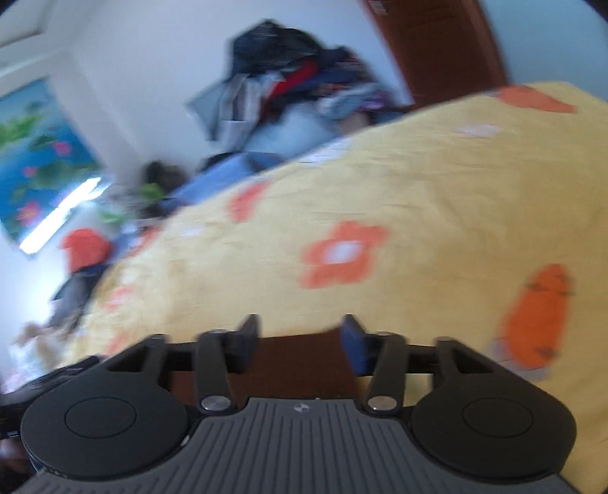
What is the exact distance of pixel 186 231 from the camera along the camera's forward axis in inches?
25.26

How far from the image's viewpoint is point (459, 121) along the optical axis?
36.4 cm

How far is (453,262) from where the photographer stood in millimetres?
209

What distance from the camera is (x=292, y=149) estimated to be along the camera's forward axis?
1.76 meters

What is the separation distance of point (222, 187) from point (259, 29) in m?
1.55

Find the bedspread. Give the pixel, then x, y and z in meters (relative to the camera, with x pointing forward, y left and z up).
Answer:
(437, 198), at (0.274, -0.145, 0.061)

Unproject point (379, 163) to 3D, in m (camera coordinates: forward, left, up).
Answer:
(0.394, -0.115, 0.136)

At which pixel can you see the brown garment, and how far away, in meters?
[300,365], 0.210 meters

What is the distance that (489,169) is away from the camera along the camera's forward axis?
25.8 cm

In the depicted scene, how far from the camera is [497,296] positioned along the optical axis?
166mm

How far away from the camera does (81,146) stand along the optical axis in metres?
1.99

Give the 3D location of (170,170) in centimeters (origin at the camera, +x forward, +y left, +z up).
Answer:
(269.3, 139.1, 90.5)

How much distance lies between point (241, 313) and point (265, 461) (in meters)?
0.28

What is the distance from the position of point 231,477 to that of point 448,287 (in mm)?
203

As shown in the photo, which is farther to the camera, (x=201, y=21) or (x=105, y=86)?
(x=105, y=86)

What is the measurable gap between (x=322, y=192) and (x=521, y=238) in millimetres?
290

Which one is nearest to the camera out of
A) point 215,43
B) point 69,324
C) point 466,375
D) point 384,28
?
point 466,375

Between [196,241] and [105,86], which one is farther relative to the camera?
[105,86]

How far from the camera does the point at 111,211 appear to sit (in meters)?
2.11
